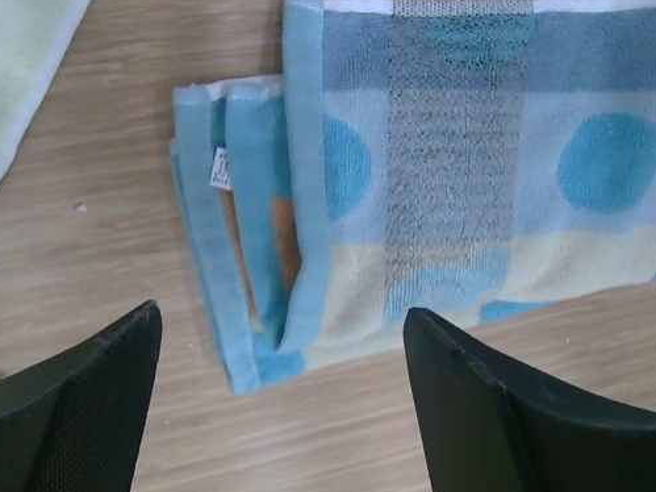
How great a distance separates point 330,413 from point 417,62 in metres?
0.17

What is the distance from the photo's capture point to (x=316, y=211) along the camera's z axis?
0.20m

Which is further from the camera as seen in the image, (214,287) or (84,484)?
(214,287)

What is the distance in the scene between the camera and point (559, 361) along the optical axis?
301 mm

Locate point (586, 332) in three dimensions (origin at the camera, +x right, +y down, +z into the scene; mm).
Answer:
(147, 49, 300)

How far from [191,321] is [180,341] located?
0.01m

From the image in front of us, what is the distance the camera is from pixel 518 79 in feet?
0.71

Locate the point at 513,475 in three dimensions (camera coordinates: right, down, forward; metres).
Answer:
(0.028, 0.035, 0.079)

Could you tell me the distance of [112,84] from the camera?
0.19 m

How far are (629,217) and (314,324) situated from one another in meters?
0.16

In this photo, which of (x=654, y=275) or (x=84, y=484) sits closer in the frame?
(x=84, y=484)

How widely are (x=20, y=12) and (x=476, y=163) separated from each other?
0.18 m

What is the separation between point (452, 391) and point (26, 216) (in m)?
0.17

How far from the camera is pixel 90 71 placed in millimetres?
185

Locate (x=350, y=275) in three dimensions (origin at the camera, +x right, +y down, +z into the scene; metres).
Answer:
(0.009, 0.012, 0.211)

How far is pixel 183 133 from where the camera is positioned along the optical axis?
18.6 cm

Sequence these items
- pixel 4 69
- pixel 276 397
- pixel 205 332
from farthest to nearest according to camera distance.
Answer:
pixel 276 397 → pixel 205 332 → pixel 4 69

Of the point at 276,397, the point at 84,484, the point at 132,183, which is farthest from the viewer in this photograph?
the point at 276,397

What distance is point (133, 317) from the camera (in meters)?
0.12

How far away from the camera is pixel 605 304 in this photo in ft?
0.97

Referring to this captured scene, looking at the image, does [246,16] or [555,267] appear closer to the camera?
[246,16]

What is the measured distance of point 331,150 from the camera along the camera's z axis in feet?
0.67

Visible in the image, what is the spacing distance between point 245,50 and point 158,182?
62 millimetres
